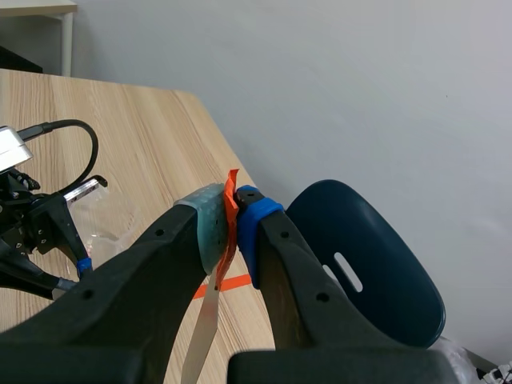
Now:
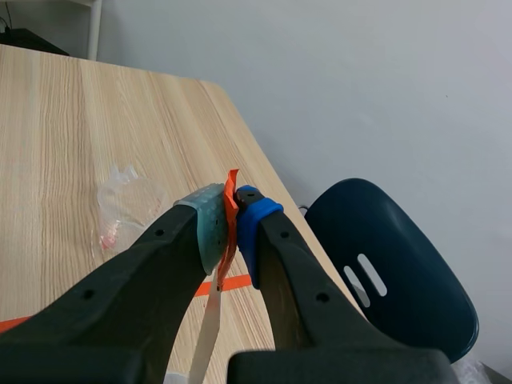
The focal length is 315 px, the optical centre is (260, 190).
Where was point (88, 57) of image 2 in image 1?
[61, 71]
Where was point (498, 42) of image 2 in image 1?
[457, 43]
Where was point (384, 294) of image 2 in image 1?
[360, 290]
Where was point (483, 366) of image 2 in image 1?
[466, 351]
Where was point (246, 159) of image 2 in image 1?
[221, 167]
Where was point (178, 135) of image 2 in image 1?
[153, 147]
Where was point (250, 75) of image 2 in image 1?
[225, 82]
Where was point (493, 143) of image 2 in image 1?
[460, 139]
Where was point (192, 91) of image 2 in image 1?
[166, 102]
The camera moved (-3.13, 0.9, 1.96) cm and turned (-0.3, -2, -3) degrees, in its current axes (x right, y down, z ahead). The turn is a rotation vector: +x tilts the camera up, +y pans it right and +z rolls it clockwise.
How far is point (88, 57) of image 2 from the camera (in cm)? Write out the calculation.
In image 1: (61, 71)
Lens distortion: small
With the camera's turn undone = (61, 71) rotated by (0.3, 2, 3) degrees = (82, 62)
Disparity in x = 82 - 88 = -6 px, too small to triangulate
Depth by eye ≈ 128.7 cm
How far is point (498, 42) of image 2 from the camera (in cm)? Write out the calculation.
In image 1: (457, 43)
Lens distortion: small
With the camera's turn undone = (457, 43) rotated by (0.3, 2, 3) degrees = (481, 49)
Disparity in x = 481 - 498 = -17 px
Pixels from centre = 481 - 260 = 221 px
Depth = (focal length * move right - pixels from centre * move ahead) / disparity = (315 * (-3.13) - 221 * 1.96) / (-17) = (-985.95 - 433.16) / (-17) = -1419.11 / (-17) = 83.5 cm
